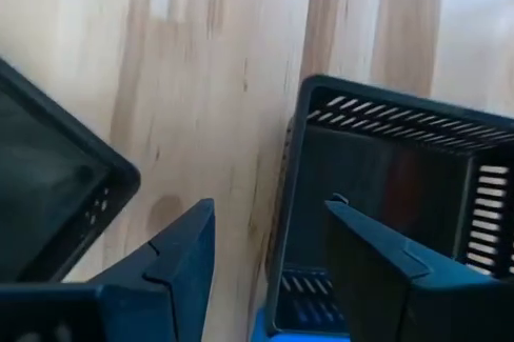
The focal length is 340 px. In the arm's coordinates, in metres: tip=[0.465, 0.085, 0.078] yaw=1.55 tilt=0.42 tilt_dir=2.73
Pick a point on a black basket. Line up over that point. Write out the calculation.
Black basket: pixel (453, 172)
Where the gripper would land: (233, 191)
Gap right in the picture ≈ 0.141 m
Gap up in the picture ≈ 0.011 m
Picture right, in the arm's axes = (cos(yaw), sin(yaw)) = (cos(1.55), sin(1.55)) = (0.021, 1.000)
Picture up, in the arm's axes = (-sin(yaw), cos(yaw)) = (-1.000, 0.021)
Move = gap right × picture right + gap up × picture up = 0.141 × (0.021, 1.000) + 0.011 × (-1.000, 0.021) = (-0.008, 0.141) m
New position = tip + move = (0.465, 0.085) + (-0.008, 0.141) = (0.457, 0.226) m
Distance to move = √((-0.008)² + 0.141²) = 0.141 m
Lined up before moving (within 0.02 m)? 0.141 ≥ 0.02, so no
